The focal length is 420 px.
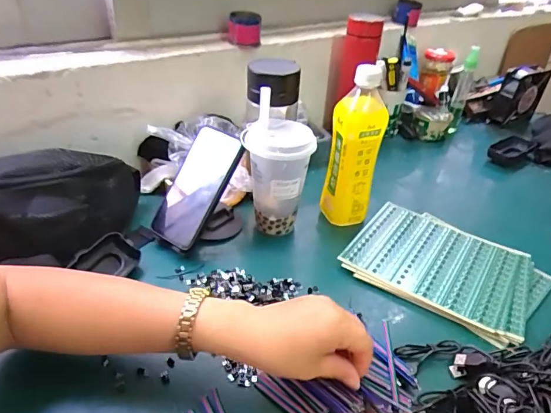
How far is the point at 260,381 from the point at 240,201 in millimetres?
320

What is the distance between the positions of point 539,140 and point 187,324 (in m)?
0.825

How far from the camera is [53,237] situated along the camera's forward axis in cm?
49.8

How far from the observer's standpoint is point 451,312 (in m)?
0.476

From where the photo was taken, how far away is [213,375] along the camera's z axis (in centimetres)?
40.6

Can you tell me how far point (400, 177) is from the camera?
862 millimetres

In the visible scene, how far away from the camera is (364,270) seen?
52.3 cm

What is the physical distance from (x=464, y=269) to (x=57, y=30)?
636 millimetres

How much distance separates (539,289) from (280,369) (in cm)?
38.1

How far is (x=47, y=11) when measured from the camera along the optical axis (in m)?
0.580

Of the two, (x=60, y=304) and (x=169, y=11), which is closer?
(x=60, y=304)

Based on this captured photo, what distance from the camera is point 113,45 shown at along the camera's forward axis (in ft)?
2.048

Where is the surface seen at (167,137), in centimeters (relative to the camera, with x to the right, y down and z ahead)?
(-16.1, -10.2, 63.3)

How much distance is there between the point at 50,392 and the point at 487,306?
471mm

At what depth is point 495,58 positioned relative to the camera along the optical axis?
1.084 meters

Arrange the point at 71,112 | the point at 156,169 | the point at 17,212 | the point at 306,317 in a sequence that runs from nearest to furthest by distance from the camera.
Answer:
the point at 306,317 → the point at 17,212 → the point at 71,112 → the point at 156,169

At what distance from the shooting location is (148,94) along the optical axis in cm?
64.5

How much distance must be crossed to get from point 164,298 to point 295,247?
24.5 cm

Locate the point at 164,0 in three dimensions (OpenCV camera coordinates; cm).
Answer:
(-19.3, -35.8, 75.0)

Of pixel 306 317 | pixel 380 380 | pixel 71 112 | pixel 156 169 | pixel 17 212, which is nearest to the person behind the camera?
pixel 306 317

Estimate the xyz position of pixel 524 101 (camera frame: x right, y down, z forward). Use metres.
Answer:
(0.549, -0.230, 0.937)

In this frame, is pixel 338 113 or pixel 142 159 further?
pixel 142 159

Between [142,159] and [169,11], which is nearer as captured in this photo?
[142,159]
